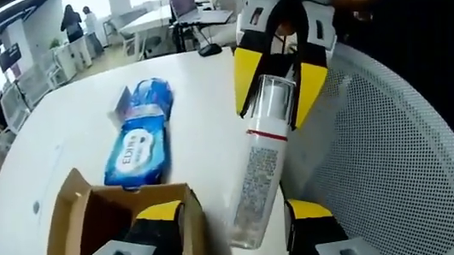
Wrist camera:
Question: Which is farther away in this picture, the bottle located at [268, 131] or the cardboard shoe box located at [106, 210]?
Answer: the cardboard shoe box

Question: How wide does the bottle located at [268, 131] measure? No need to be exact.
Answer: 1 in

